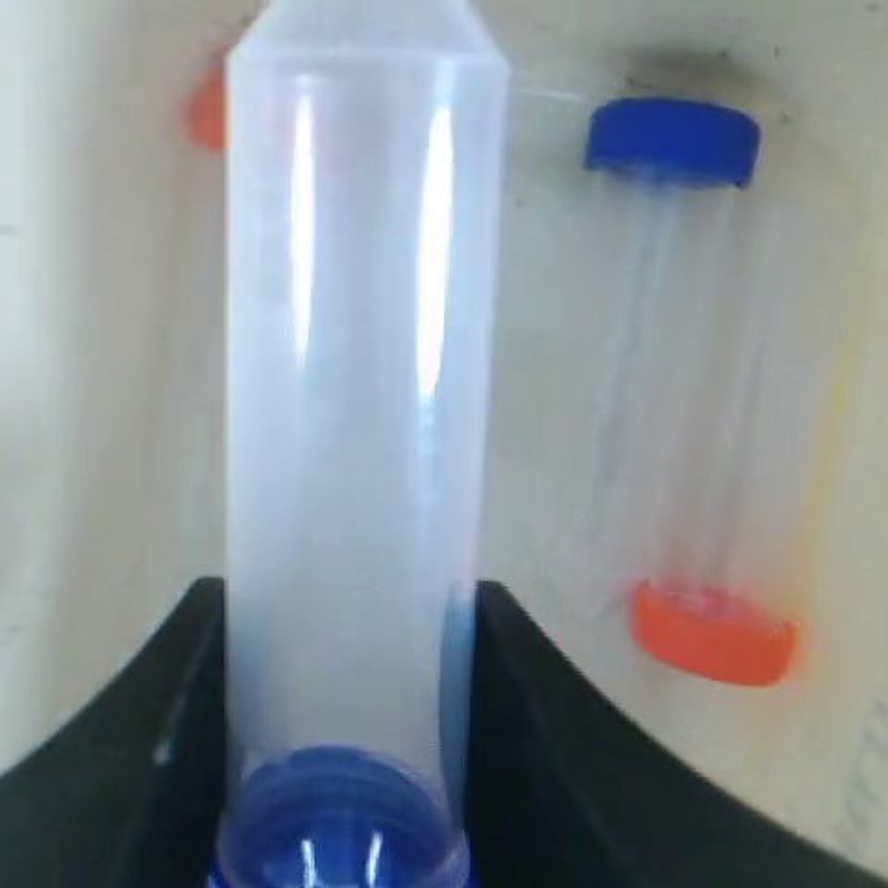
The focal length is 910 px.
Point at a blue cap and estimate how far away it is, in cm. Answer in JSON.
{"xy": [661, 139], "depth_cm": 19.0}
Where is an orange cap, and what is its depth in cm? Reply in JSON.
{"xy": [707, 633], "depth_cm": 20.4}
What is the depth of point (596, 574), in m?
0.232
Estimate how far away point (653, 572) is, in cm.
22.8
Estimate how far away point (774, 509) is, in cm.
21.4
